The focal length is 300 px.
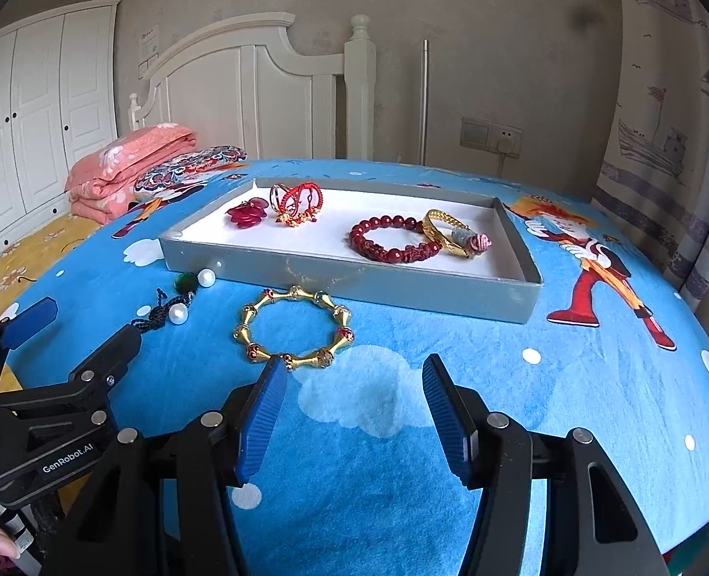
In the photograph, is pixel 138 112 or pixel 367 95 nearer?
pixel 367 95

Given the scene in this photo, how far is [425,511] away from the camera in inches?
3.58

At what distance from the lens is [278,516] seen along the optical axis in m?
0.09

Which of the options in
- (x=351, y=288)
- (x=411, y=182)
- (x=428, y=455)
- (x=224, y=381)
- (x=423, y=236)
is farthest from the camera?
(x=411, y=182)

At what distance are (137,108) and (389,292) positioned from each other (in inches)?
78.14

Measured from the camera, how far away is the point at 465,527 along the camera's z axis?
0.08 metres

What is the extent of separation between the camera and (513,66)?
22.01 inches

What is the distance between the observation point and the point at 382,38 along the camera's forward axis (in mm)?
659

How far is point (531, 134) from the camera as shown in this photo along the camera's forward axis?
2.110 ft

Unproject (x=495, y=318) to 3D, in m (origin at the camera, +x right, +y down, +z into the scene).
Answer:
(0.092, 0.020, 0.180)

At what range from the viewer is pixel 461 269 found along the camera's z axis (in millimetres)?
227

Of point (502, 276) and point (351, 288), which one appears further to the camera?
point (502, 276)

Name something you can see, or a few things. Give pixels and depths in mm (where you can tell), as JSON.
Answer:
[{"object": "green pendant", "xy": [186, 281], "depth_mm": 209}, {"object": "dark red bead bracelet", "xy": [386, 220]}, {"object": "gold segmented bracelet", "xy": [298, 292]}, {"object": "gold bangle", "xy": [434, 233]}, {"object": "grey tray", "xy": [352, 284], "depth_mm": 190}]

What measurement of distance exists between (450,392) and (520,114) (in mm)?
853

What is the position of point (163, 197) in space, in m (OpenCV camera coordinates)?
(-0.321, -0.153, 0.414)

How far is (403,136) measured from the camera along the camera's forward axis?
2.665 feet

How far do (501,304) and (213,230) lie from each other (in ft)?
0.89

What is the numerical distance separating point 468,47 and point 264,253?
837 mm
